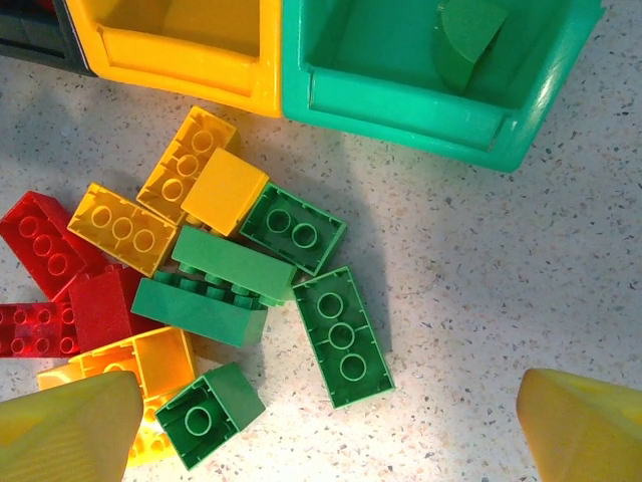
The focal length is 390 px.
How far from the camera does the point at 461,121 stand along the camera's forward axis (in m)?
0.179

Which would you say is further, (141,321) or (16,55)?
(16,55)

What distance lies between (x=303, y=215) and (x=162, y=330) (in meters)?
0.095

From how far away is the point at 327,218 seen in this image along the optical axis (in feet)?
0.687

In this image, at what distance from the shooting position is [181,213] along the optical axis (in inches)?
8.54

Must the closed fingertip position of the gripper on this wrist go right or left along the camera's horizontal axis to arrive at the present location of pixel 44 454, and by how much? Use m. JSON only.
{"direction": "left", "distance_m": 0.047}

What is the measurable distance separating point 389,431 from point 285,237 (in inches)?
4.57

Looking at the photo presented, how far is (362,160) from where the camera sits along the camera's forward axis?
0.227 m

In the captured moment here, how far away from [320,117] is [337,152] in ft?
0.115

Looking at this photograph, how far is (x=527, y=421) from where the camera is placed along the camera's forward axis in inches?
3.55

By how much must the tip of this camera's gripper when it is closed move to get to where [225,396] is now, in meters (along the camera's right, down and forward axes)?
(-0.047, 0.037, 0.092)

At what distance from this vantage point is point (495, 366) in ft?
0.659

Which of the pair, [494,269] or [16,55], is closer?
[494,269]

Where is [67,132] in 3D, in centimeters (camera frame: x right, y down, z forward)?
(-17.3, -7.7, 26.4)

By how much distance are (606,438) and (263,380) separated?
0.588ft

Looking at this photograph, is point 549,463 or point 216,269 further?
point 216,269

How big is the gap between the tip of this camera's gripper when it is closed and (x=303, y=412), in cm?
13.4

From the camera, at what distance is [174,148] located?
22.6 centimetres

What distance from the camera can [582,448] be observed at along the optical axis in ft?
0.236

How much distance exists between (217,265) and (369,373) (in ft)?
0.307

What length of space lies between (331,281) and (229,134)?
0.101m

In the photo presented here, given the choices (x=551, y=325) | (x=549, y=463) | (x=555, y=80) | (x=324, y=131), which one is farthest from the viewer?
(x=324, y=131)

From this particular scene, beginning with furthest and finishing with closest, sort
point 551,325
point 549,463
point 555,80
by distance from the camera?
point 551,325
point 555,80
point 549,463

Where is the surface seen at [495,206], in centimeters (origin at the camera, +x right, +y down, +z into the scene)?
(9.3, -2.1, 21.1)

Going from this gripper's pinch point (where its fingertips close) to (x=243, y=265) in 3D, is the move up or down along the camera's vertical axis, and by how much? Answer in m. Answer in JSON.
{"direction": "up", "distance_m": 0.024}

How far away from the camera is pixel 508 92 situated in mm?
200

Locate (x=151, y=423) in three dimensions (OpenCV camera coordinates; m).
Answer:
(-0.089, 0.093, 0.204)
